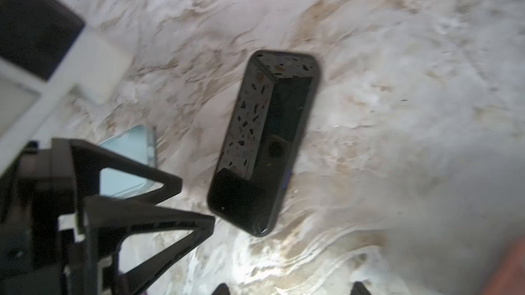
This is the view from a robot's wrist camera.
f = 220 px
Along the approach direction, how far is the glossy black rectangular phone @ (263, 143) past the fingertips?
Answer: 118 mm
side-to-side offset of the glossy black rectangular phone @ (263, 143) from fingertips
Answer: 22 mm left
